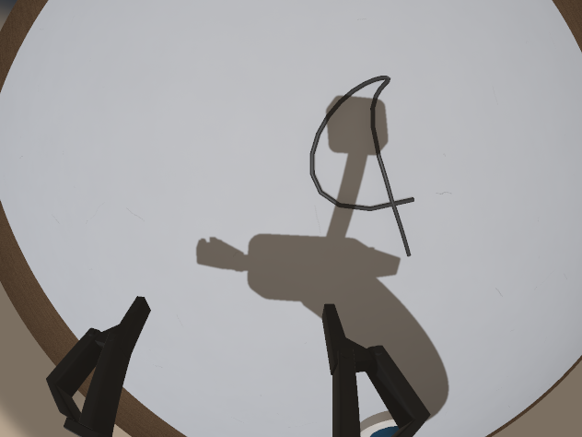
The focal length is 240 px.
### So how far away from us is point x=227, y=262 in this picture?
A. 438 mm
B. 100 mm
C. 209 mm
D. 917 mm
C.

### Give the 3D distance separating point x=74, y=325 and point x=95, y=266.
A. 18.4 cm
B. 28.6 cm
A.

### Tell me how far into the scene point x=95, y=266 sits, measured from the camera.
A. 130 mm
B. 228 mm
B.

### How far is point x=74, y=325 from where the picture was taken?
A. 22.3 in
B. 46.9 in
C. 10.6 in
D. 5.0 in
C.

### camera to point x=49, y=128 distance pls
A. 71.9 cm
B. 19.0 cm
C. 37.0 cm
B.

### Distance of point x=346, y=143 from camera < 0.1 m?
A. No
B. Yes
A.

